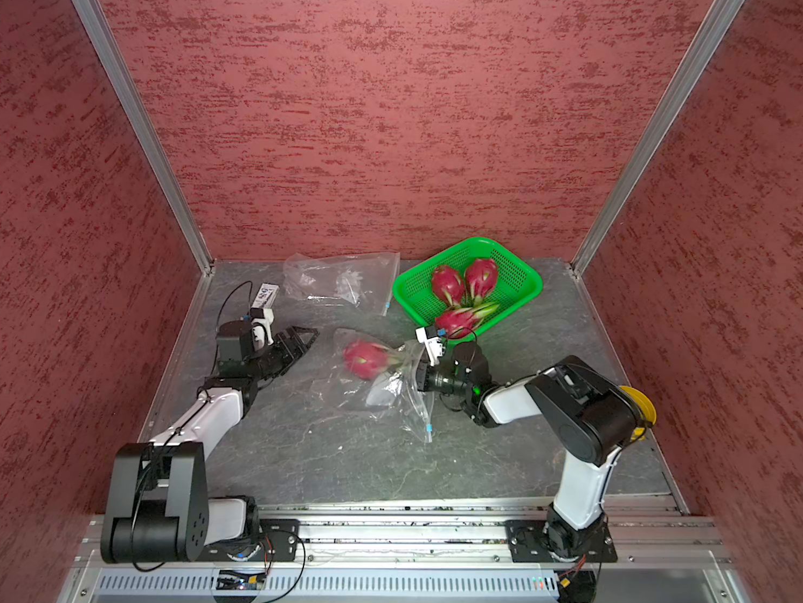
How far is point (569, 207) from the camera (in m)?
1.105
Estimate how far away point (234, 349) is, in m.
0.686
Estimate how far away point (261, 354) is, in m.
0.750
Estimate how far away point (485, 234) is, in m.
1.174
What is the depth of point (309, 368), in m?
1.005
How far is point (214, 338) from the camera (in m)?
1.056
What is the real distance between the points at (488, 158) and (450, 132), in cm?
12.5
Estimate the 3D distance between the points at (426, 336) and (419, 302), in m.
0.272
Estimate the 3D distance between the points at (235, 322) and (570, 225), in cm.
98.0
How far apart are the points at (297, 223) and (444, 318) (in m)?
0.516
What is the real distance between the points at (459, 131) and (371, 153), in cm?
21.7
